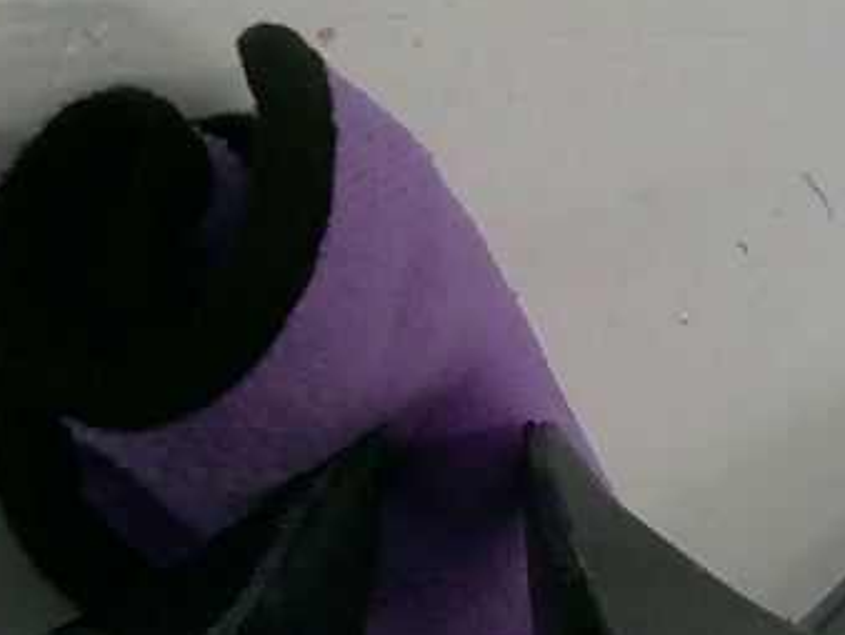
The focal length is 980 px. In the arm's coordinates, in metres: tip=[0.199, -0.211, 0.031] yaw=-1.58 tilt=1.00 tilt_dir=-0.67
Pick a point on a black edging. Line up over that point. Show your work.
Black edging: pixel (118, 366)
Where the gripper would land: (449, 436)
Offset right in the picture: about -0.052 m
Offset up in the picture: about 0.020 m
Picture right, in the arm's axes = (cos(yaw), sin(yaw)) = (cos(-1.58), sin(-1.58)) = (-0.009, -1.000)
Picture up, in the arm's axes = (-sin(yaw), cos(yaw)) = (1.000, -0.009)
Move = offset right * picture right + offset up * picture up = -0.052 * (-0.009, -1.000) + 0.020 * (1.000, -0.009) = (0.020, 0.052) m
Target = tip + move = (0.199, -0.211) + (0.020, 0.052) = (0.219, -0.159) m
Length of the move = sqrt(0.020^2 + 0.052^2) = 0.056 m
Lined up before moving (within 0.02 m)? 0.056 >= 0.02, so no
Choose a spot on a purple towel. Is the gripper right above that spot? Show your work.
Purple towel: pixel (233, 293)
Where the gripper would land: (449, 436)
Offset right in the picture: about -0.043 m
Offset up in the picture: about 0.028 m
Picture right, in the arm's axes = (cos(yaw), sin(yaw)) = (cos(-1.58), sin(-1.58)) = (-0.009, -1.000)
Picture up, in the arm's axes = (-sin(yaw), cos(yaw)) = (1.000, -0.009)
Move = offset right * picture right + offset up * picture up = -0.043 * (-0.009, -1.000) + 0.028 * (1.000, -0.009) = (0.028, 0.043) m
Target = tip + move = (0.199, -0.211) + (0.028, 0.043) = (0.227, -0.168) m
Length of the move = sqrt(0.028^2 + 0.043^2) = 0.051 m
Lined up (within 0.02 m)? 0.051 >= 0.02, so no
